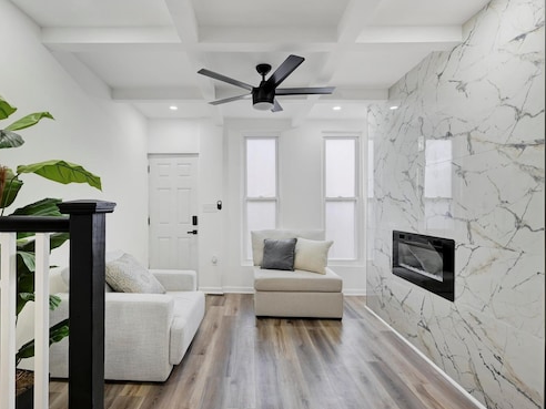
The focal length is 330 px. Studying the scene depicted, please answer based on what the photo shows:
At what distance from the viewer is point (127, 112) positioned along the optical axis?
13.3 ft

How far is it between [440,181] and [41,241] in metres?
2.78

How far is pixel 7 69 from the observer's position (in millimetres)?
1995

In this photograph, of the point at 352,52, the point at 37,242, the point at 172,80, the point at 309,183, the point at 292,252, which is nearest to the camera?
the point at 37,242

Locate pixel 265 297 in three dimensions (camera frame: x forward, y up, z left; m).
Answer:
(3.77, -1.08, 0.10)

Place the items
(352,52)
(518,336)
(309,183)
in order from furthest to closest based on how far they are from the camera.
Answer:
(309,183) → (352,52) → (518,336)

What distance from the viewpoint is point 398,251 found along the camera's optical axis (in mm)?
3532

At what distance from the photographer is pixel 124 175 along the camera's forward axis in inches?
155

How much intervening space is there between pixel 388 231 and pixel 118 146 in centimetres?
329

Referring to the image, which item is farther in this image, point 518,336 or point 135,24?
point 135,24

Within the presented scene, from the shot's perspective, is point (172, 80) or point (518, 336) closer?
point (518, 336)

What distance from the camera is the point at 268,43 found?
2.51 m

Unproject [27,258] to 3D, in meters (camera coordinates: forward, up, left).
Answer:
(1.19, -0.21, 0.95)

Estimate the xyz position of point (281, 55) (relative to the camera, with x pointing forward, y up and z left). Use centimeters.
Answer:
(296, 133, -6)

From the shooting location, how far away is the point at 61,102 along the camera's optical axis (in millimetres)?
2567

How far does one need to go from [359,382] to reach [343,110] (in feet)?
11.6

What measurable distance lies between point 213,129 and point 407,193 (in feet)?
9.64

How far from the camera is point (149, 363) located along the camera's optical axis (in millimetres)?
2269

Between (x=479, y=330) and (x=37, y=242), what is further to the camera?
(x=479, y=330)

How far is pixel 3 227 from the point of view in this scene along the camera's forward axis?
1.00 m

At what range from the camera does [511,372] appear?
2035mm

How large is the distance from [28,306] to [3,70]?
1577mm

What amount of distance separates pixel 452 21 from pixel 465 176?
1.16 m
